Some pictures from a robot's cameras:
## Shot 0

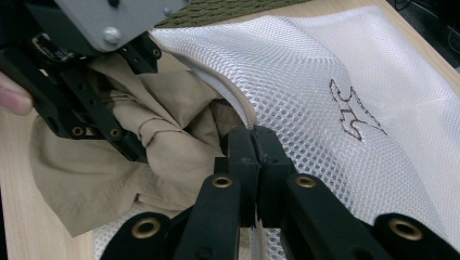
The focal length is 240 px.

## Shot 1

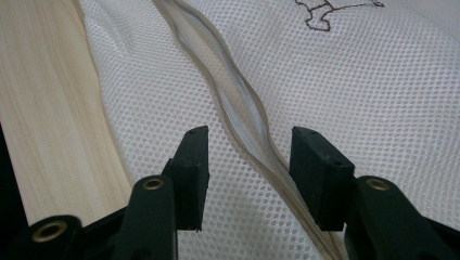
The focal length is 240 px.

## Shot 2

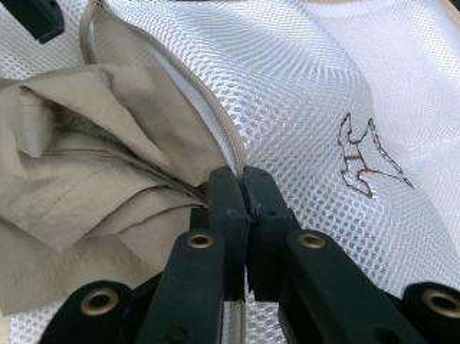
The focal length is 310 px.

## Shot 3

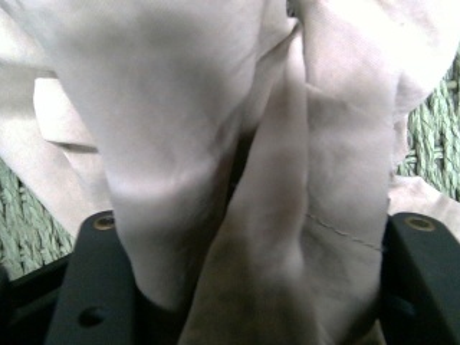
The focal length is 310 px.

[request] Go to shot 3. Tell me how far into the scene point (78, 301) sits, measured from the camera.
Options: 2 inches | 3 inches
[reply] 2 inches
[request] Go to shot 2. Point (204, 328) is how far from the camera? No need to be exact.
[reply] 2 inches.
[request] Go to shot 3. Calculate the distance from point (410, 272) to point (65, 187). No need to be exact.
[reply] 4 inches.
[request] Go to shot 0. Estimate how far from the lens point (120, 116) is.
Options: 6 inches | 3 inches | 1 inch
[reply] 6 inches
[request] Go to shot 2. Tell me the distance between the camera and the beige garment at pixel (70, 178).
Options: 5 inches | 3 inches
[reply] 5 inches
